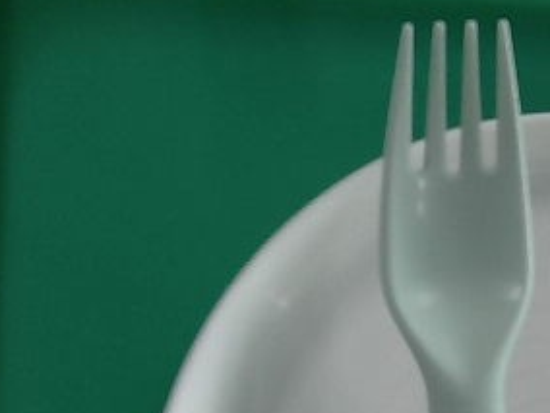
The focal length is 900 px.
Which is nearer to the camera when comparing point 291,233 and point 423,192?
point 423,192

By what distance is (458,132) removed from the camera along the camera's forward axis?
6.84 inches

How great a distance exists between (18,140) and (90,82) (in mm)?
21

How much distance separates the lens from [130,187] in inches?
8.45

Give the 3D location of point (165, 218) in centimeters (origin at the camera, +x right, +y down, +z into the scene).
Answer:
(-2.5, 0.3, 21.3)

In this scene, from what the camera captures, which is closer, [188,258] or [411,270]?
[411,270]

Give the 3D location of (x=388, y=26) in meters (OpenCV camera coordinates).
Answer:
(0.027, -0.042, 0.210)

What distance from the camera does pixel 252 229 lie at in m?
0.212

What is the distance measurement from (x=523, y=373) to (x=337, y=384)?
0.140ft

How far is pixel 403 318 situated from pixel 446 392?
1.5cm

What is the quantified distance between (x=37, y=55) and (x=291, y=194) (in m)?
0.067

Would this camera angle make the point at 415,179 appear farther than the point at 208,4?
No

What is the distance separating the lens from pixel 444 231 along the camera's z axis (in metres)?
0.163

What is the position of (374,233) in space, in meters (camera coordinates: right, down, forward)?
(0.022, 0.006, 0.199)

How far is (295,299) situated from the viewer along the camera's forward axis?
202 mm

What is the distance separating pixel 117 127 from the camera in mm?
216

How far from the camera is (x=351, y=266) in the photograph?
0.202m

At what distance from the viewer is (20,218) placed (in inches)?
8.54

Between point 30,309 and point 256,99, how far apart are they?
0.230 ft

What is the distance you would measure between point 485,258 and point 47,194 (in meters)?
0.106

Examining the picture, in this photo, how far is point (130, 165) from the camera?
0.705 ft
